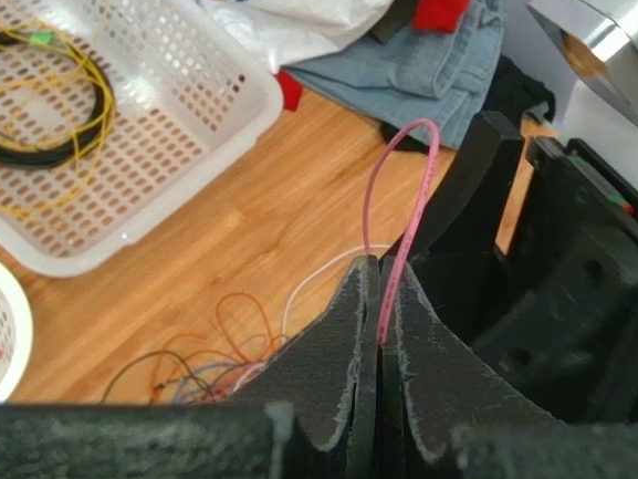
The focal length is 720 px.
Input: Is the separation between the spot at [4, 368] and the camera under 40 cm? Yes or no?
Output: No.
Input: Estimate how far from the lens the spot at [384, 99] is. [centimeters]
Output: I'd say 76.0 cm.
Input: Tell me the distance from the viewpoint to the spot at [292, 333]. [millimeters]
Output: Maybe 623 mm.
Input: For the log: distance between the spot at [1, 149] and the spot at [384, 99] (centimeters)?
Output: It's about 37.0 cm.
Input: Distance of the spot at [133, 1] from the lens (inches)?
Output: Around 26.7 in.
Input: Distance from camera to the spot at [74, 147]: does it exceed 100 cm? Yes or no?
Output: No.
